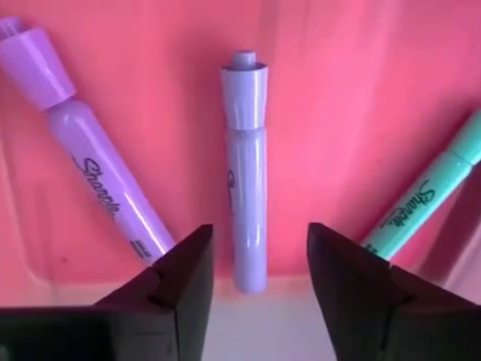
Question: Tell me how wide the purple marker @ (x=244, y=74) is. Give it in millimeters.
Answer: Around 17 mm, I'd say.

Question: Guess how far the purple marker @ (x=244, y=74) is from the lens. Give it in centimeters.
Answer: Close to 12.0 cm.

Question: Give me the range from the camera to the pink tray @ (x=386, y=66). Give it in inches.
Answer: Depth: 5.6 in.

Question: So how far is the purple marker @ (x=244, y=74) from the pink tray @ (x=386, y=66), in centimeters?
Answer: Roughly 6.9 cm in a straight line.

